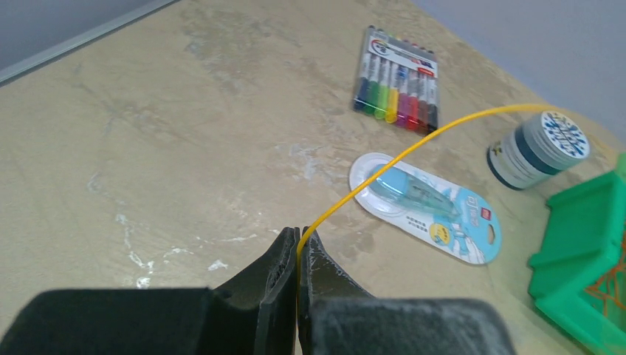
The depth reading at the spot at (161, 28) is 0.312 meters.
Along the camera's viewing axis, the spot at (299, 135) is 0.303 meters out.
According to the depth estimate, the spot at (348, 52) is 0.378 meters from the camera.
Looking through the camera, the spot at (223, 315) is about 0.038 meters away.
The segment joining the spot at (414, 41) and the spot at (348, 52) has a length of 0.116 meters.
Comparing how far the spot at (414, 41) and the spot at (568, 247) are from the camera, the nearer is the spot at (568, 247).
